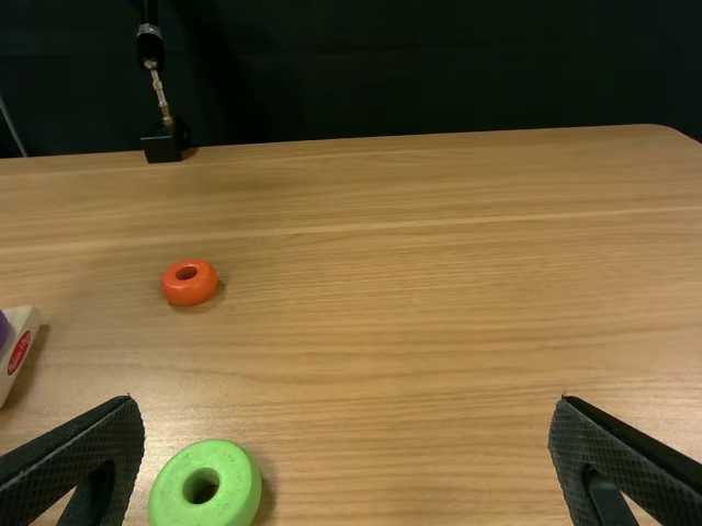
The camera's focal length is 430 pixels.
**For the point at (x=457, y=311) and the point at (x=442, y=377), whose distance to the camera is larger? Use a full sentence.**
As for the point at (x=457, y=311) and the point at (x=442, y=377), the farther away is the point at (x=457, y=311).

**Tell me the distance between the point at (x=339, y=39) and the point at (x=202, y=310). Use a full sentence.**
The actual distance between the point at (x=339, y=39) and the point at (x=202, y=310) is close to 48 centimeters.

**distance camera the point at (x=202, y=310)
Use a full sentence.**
Measured from the camera, the point at (x=202, y=310) is 33 centimeters away.

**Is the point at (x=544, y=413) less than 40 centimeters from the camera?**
Yep

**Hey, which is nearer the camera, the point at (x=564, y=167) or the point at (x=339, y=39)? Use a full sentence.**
From the camera's viewpoint, the closer of the point at (x=564, y=167) and the point at (x=339, y=39) is the point at (x=564, y=167).

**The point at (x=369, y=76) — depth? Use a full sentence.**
In this image, the depth of the point at (x=369, y=76) is roughly 65 centimeters.

